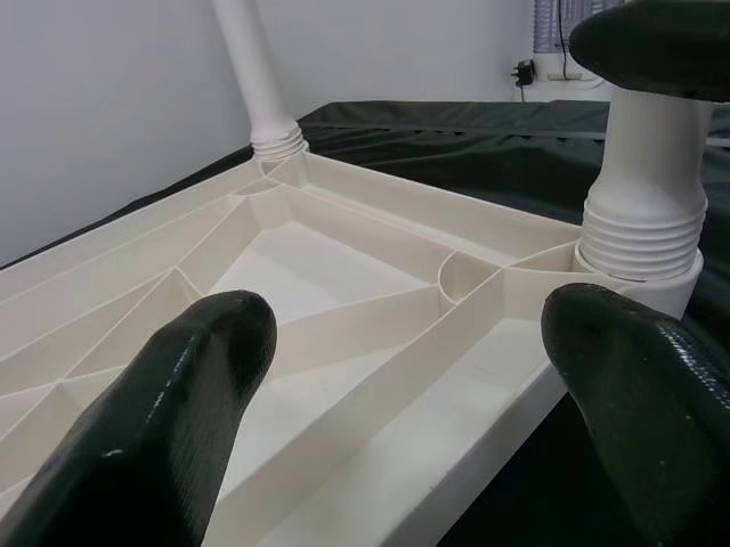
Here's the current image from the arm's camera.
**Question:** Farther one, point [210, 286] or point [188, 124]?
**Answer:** point [188, 124]

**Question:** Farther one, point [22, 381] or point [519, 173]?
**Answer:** point [519, 173]

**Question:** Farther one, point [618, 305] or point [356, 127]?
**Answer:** point [356, 127]

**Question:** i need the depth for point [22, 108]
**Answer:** about 0.456 metres

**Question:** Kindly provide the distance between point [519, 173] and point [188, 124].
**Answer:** about 0.416 metres

